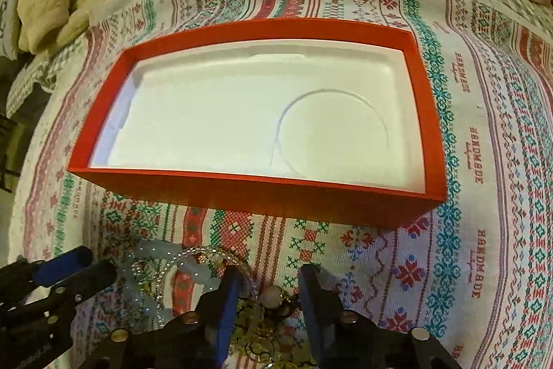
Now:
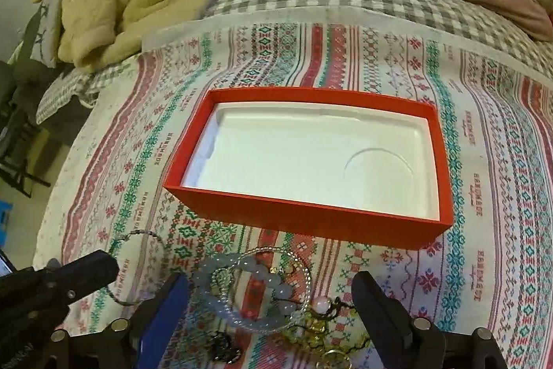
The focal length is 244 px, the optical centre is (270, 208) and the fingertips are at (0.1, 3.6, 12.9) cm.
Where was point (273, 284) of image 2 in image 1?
[201, 278]
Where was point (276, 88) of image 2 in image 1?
[200, 29]
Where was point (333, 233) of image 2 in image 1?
[275, 209]
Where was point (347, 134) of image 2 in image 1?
[291, 74]
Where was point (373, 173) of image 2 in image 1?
[327, 122]
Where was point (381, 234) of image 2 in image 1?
[341, 209]
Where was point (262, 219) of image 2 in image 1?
[186, 196]
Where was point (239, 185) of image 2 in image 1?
[156, 157]
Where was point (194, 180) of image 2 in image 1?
[105, 158]
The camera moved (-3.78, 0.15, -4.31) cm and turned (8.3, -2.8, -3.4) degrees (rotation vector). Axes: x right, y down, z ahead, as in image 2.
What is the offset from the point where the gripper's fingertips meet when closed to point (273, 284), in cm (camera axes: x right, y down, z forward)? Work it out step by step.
In image 1: (201, 278)
Lens distortion: small
Without the rotation = (201, 278) rotated by (-8.3, 2.8, 3.4) degrees = (205, 313)
Disparity in x = 205 − 273 = -68 px
Pixels from centre = 205 − 270 = -65 px
Depth = (focal length × move right − pixels from centre × move ahead) ÷ disparity = (244 × (-3.78) − (-65) × (-4.31)) ÷ (-68) = (-922.32 − 280.15) ÷ (-68) = -1202.47 ÷ (-68) = 17.7 cm
Right of the camera = (x − centre x) × depth ÷ focal length = (273 − 270) × 17.7 ÷ 244 = 0.2 cm
Down from the camera = (y − centre y) × depth ÷ focal length = (284 − 208) × 17.7 ÷ 244 = 5.5 cm
From the fingertips = (right, down, depth) − fingertips = (0.2, 5.5, 17.7) − (0.1, 3.6, 12.9) = (0.1, 1.9, 4.8) cm
Would the fingertips close on that exact spot? no
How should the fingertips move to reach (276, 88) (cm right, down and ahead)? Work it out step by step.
In image 1: (200, 29)
Lens distortion: too large to triangulate
Depth by eye ≈ 17.0 cm
Right of the camera ≈ 0.4 cm
Down from the camera ≈ -9.2 cm
From the fingertips = (right, down, depth) − fingertips = (0.4, -9.2, 17.0) − (0.1, 3.6, 12.9) = (0.3, -12.8, 4.1) cm
Would the fingertips close on that exact spot? no
